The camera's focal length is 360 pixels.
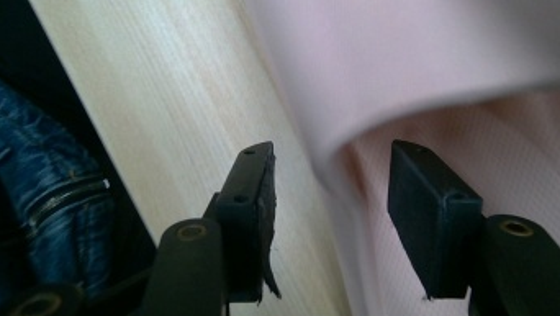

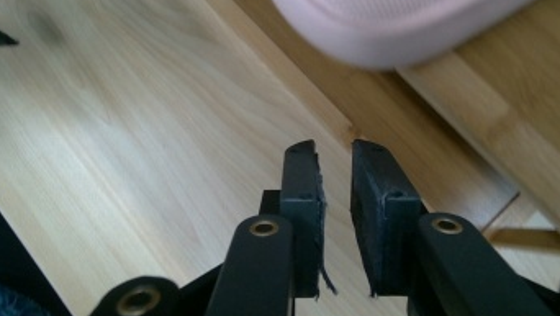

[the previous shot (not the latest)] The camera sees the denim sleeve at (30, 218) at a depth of 23 cm.
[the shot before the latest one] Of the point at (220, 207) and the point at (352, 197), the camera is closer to the point at (220, 207).
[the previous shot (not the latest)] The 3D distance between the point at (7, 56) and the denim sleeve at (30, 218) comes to 11 cm.
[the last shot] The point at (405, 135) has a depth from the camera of 33 cm.
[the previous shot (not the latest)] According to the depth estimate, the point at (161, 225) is 17 cm from the camera.
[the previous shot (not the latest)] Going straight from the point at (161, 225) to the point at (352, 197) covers 9 cm.
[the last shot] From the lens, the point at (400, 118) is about 33 cm away.
